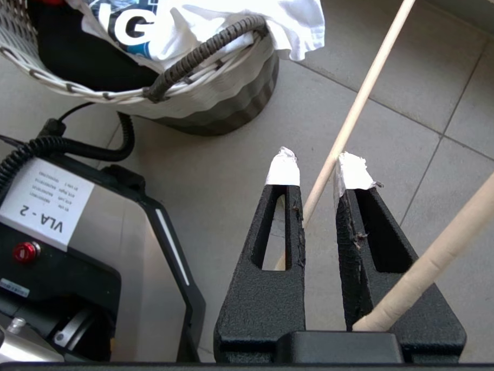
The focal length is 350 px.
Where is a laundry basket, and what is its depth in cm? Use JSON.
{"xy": [205, 100], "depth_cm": 42.6}
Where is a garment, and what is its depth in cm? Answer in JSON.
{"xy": [158, 16], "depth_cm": 36.5}
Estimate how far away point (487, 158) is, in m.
0.708
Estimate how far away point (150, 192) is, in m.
0.708
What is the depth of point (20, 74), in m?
0.717
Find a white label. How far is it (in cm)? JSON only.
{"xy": [40, 210], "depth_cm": 45.8}
